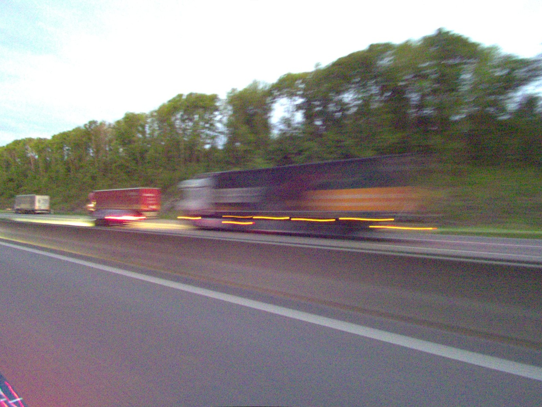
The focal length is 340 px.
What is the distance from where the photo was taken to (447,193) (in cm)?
1447

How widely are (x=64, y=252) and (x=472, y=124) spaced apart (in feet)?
202

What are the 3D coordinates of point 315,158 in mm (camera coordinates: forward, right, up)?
(59028, 7767, 7603)

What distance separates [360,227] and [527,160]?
43.4 meters

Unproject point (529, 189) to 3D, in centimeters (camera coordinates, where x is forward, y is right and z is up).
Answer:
(3993, 2949, 159)

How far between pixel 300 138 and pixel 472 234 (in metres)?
47.4

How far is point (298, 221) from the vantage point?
62.6ft

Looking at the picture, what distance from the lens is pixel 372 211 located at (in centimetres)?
1644

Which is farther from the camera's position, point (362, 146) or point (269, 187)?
point (362, 146)

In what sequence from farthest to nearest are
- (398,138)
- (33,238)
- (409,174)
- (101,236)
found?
(398,138), (409,174), (33,238), (101,236)

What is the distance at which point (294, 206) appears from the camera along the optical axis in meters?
19.1

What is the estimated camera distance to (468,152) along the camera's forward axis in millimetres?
54498

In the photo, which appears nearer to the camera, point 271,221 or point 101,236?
point 101,236

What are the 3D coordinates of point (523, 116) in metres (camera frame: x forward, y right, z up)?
(47.71, 34.48, 11.53)

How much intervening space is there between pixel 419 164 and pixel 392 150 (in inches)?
1746

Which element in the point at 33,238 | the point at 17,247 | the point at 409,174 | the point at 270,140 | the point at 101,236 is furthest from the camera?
the point at 270,140

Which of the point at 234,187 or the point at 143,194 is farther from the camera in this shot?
the point at 143,194

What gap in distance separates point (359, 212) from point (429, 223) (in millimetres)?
3086

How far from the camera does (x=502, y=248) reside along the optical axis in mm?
13761

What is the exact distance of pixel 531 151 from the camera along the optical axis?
46851mm

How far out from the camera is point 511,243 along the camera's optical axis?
15515 millimetres

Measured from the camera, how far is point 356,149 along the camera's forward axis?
184ft

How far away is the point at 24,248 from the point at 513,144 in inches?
2181
